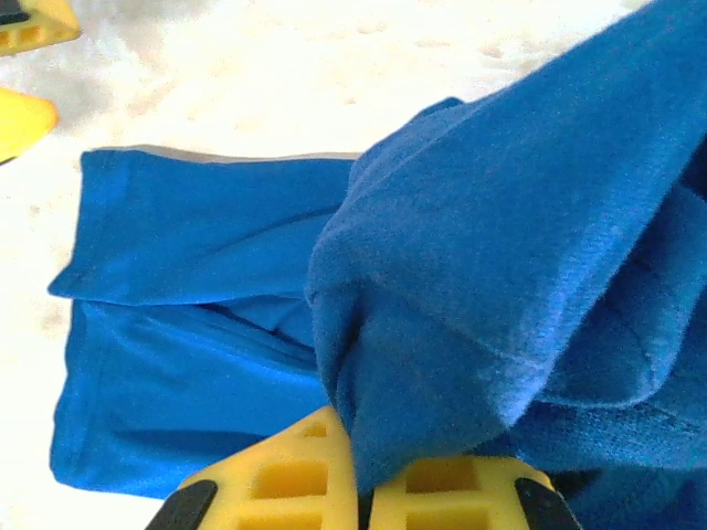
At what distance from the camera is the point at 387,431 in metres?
0.067

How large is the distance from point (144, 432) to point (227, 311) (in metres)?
0.094

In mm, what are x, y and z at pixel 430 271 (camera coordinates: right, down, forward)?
(12, 0, 66)

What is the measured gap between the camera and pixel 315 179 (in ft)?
0.845

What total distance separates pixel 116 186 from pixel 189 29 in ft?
0.389

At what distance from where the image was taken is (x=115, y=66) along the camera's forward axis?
30.8cm

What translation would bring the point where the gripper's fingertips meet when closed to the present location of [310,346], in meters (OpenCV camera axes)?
(-0.026, 0.010, 0.165)

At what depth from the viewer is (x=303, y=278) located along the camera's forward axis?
0.824 ft

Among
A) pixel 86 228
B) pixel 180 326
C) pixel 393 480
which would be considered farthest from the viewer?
pixel 86 228

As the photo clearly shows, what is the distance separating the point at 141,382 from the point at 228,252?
4.08 inches

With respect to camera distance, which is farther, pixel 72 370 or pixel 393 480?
pixel 72 370

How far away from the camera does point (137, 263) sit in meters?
0.284

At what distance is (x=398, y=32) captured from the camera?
25.7 centimetres

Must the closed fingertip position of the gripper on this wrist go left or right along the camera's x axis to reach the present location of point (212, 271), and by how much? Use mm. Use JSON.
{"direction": "left", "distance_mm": 87}

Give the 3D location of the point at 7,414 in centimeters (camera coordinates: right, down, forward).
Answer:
(-25.6, 10.7, 31.7)

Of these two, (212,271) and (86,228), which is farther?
(86,228)

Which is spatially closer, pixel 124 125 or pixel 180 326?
pixel 180 326

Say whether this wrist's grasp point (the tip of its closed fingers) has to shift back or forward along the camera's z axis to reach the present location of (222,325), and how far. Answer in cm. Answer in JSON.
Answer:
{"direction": "forward", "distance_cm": 17.3}

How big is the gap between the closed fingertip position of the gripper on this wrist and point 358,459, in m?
0.025

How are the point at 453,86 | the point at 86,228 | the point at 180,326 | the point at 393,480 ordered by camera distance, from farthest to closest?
the point at 86,228, the point at 180,326, the point at 453,86, the point at 393,480

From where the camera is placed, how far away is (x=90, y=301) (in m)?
0.288

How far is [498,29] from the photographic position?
0.242 meters

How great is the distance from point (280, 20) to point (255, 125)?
7.0 centimetres

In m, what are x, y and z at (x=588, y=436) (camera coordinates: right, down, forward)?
(0.038, 0.027, 0.070)

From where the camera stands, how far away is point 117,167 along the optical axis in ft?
0.972

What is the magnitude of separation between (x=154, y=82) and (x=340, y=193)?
0.536 feet

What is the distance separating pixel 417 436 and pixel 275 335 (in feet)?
0.680
